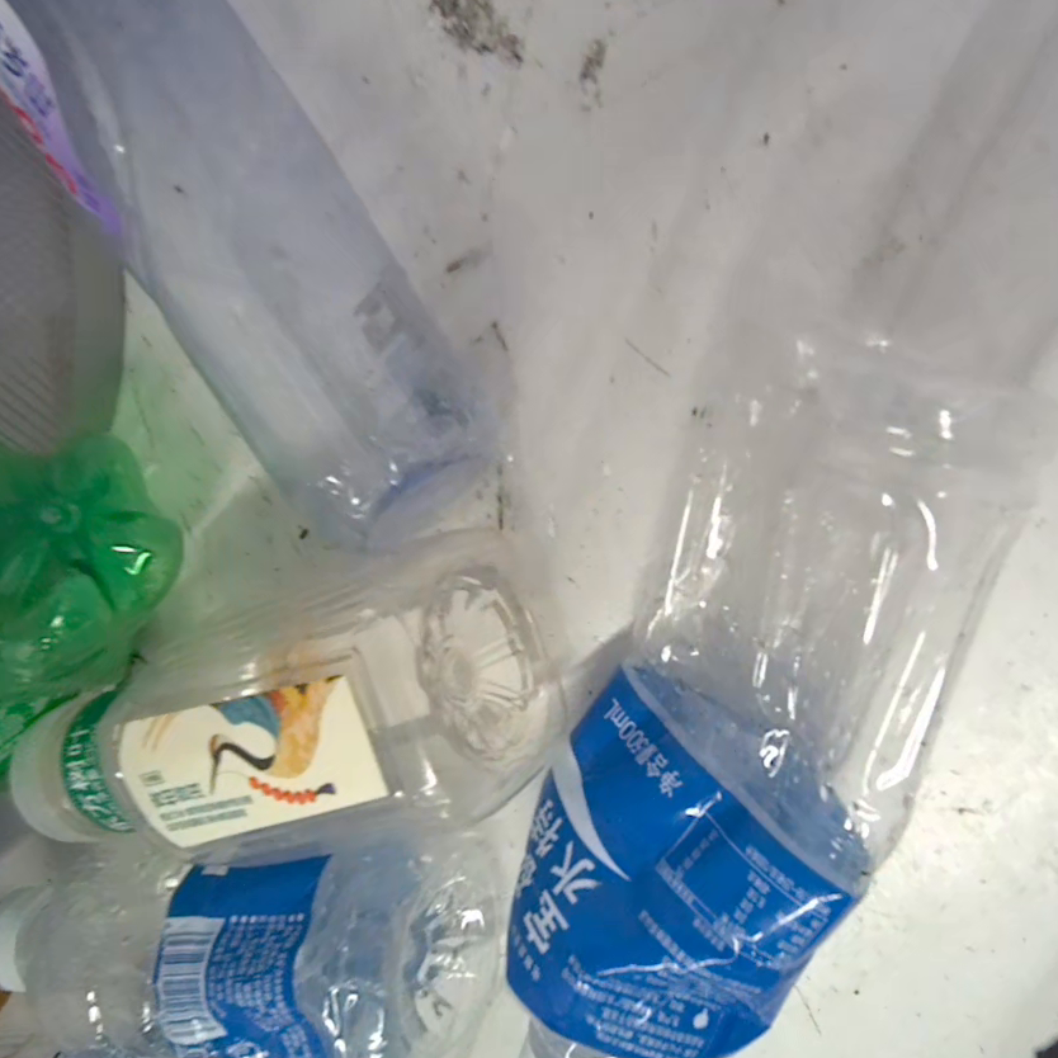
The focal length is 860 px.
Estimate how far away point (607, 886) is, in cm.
19.4
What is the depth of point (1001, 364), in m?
0.191
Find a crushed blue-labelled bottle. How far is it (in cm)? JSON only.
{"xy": [733, 775], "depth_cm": 19.4}
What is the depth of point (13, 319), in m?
0.221
